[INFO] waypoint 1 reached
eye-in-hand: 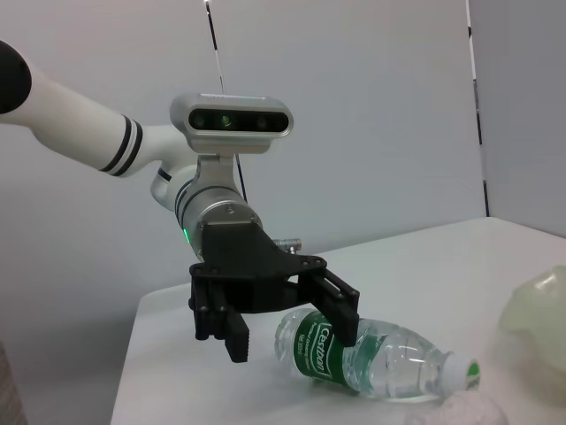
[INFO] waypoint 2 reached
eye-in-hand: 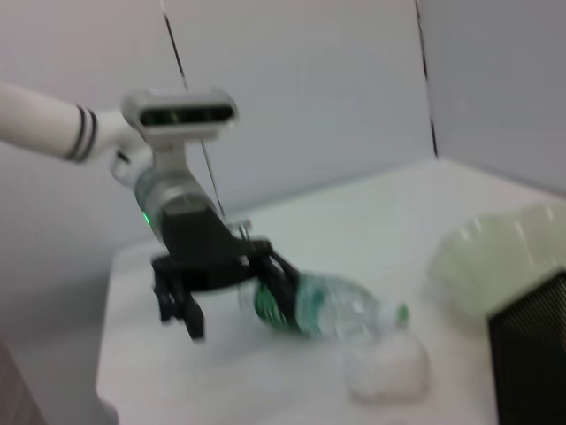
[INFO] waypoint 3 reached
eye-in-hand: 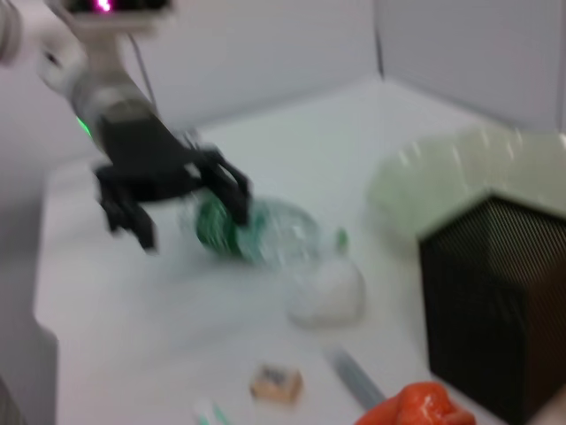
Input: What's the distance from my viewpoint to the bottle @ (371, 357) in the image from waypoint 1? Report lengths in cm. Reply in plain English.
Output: Relative to the camera, the bottle @ (371, 357) in the image from waypoint 1 sits at a depth of 43.2 centimetres.
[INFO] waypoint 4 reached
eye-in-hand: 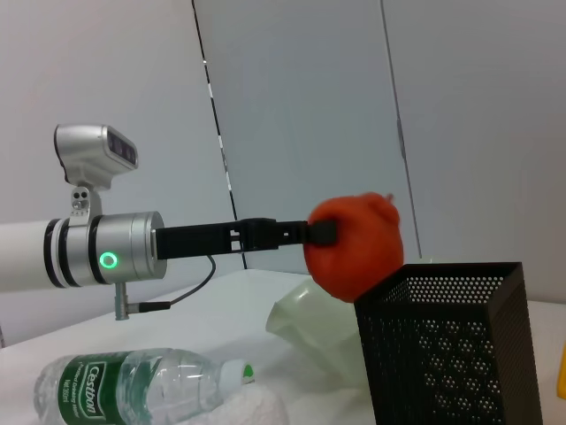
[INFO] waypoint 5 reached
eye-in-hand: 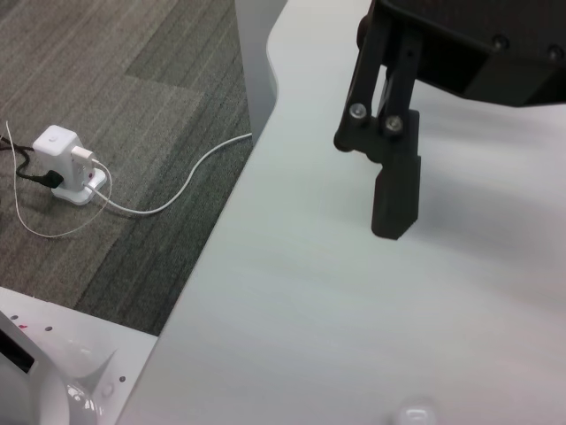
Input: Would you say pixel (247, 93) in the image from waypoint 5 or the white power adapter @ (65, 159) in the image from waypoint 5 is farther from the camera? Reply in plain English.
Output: When pixel (247, 93) in the image from waypoint 5 and the white power adapter @ (65, 159) in the image from waypoint 5 are compared by camera distance, the farther is the white power adapter @ (65, 159) in the image from waypoint 5.
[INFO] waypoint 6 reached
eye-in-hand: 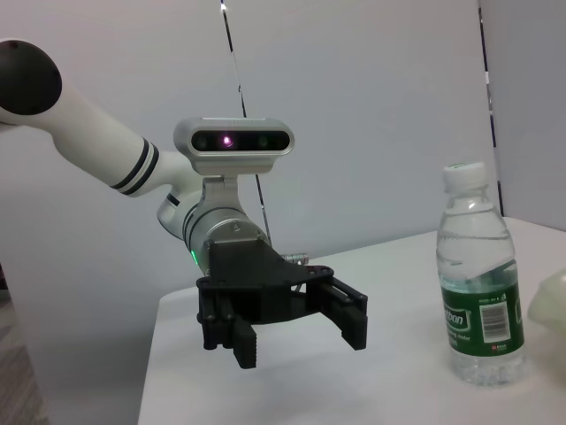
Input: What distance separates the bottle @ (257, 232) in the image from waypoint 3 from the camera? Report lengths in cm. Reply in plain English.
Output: The camera's distance to the bottle @ (257, 232) in the image from waypoint 3 comes out to 50.6 centimetres.
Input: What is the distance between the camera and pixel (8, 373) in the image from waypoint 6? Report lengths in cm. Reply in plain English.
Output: Pixel (8, 373) in the image from waypoint 6 lies at roughly 227.9 centimetres from the camera.
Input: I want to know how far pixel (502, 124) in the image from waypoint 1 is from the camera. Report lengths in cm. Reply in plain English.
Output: The camera sees pixel (502, 124) in the image from waypoint 1 at a depth of 83.0 centimetres.
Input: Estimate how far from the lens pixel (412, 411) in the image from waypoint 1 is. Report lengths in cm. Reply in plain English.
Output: The camera sees pixel (412, 411) in the image from waypoint 1 at a depth of 42.3 centimetres.
